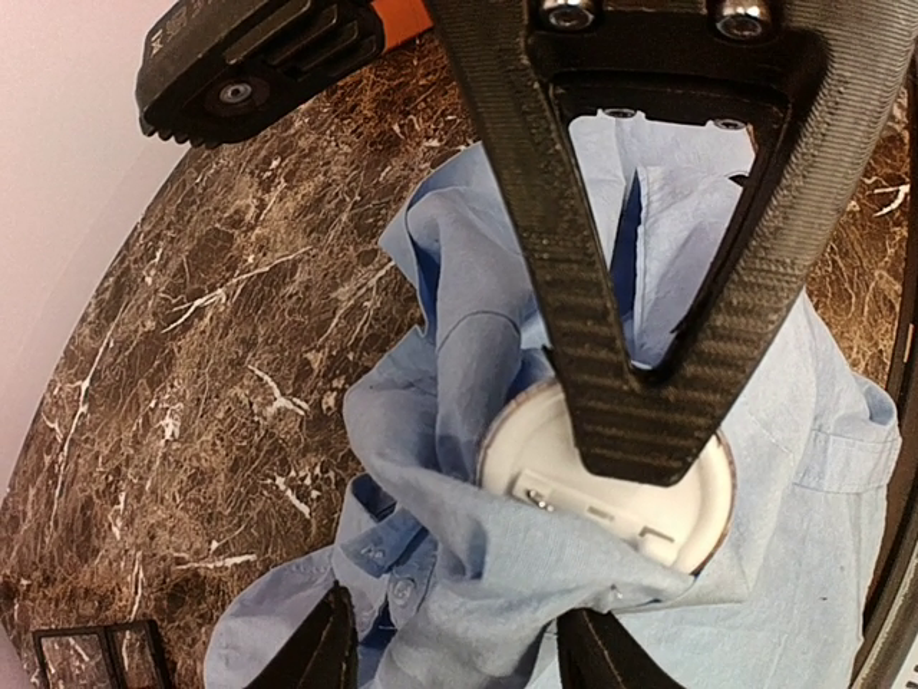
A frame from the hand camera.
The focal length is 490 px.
the clothing L-R distance from jaws - 0.1cm left
the clothing depth from viewpoint - 7.9cm
gripper line to the clothing, vertical (wrist cam) - 2.0cm up
